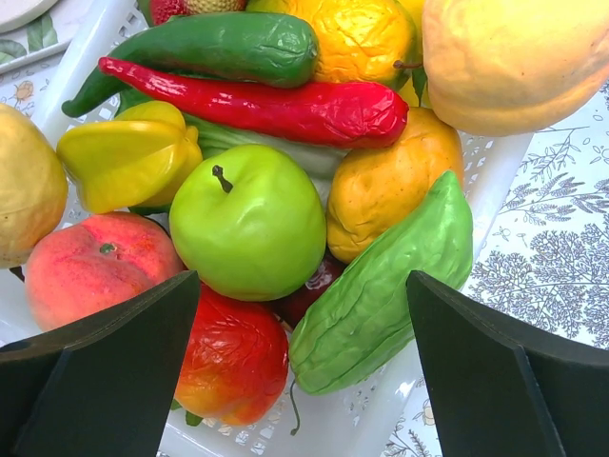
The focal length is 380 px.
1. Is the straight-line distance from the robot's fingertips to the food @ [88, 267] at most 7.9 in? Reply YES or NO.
YES
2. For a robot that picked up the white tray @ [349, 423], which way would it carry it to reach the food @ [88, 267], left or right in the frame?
Left
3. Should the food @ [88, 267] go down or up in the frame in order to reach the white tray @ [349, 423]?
Down
